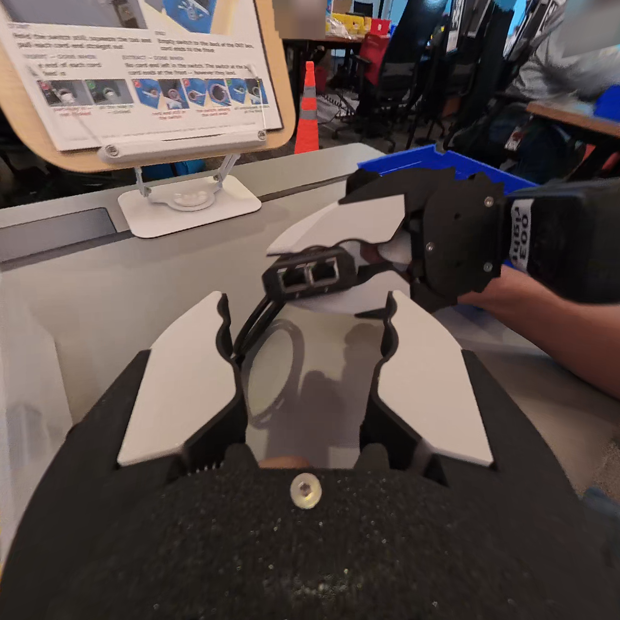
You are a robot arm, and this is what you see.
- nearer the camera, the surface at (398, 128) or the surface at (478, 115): the surface at (478, 115)
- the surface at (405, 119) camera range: 3.4 metres
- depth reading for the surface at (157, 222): 0.4 metres
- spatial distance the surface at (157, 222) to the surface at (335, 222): 0.4 metres
